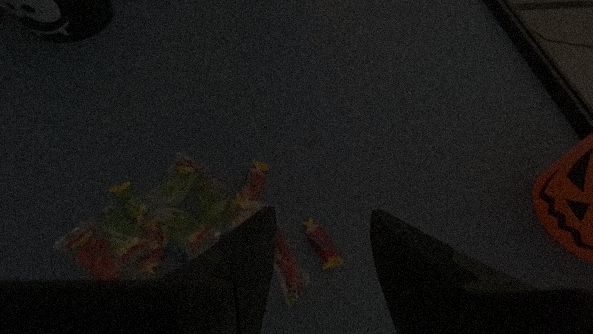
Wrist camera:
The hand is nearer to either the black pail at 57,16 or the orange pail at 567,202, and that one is the orange pail.
